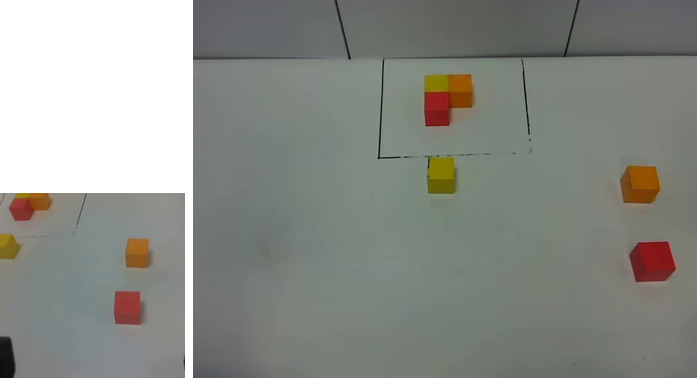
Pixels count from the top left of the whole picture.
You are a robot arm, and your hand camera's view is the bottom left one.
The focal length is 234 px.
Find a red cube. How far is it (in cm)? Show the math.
Location: (127, 307)
Edge pixels: (127, 291), (127, 324)
Size in the image = 324 - 291 = 33 px
True size ≈ 5.4 cm
Depth = focal length × true size / size in the image = 234 × 5.4 / 33 = 38.3 cm
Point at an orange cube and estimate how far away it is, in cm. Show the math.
Location: (137, 252)
Edge pixels: (136, 267), (137, 238)
Size in the image = √((137 - 136)² + (267 - 238)²) = 29 px
True size ≈ 5.5 cm
Depth = focal length × true size / size in the image = 234 × 5.5 / 29 = 44.4 cm
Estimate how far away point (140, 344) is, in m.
0.365
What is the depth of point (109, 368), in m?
0.350
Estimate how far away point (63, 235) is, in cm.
55.2
